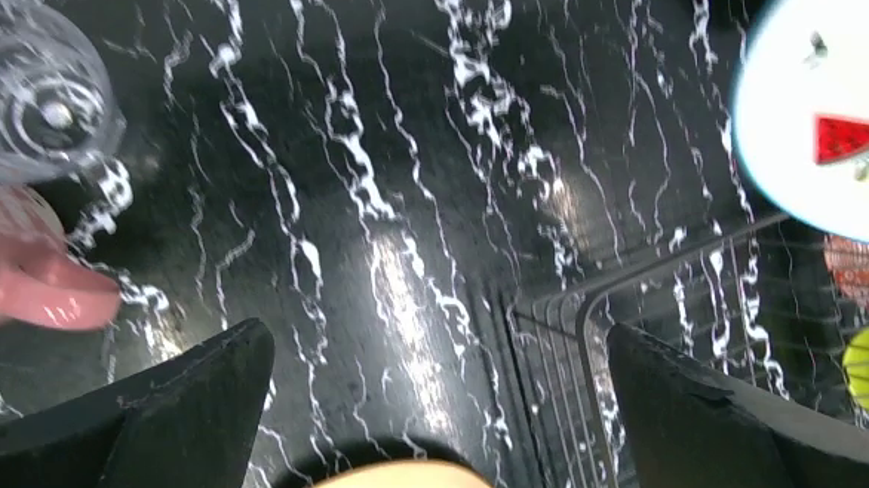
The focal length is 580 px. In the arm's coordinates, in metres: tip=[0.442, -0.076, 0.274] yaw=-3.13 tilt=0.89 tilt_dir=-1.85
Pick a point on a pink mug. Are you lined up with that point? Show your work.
Pink mug: at (27, 281)
Going straight down, the gripper lands at: (316, 268)
Offset right in the image: about -0.135 m
Offset up in the image: about 0.002 m
Image right, in the arm's axes = (cos(yaw), sin(yaw)) = (cos(-3.13), sin(-3.13)) = (-1.000, -0.012)
Image up, in the arm's axes = (-sin(yaw), cos(yaw)) = (0.012, -1.000)
Move = offset right * image right + offset up * image up = -0.135 * (-1.000, -0.012) + 0.002 * (0.012, -1.000) = (0.135, 0.000) m
New position = tip + move = (0.442, -0.076) + (0.135, 0.000) = (0.577, -0.076) m
Length of the move = sqrt(0.135^2 + 0.000^2) = 0.135 m
Lined up (within 0.02 m)? 0.135 >= 0.02, so no
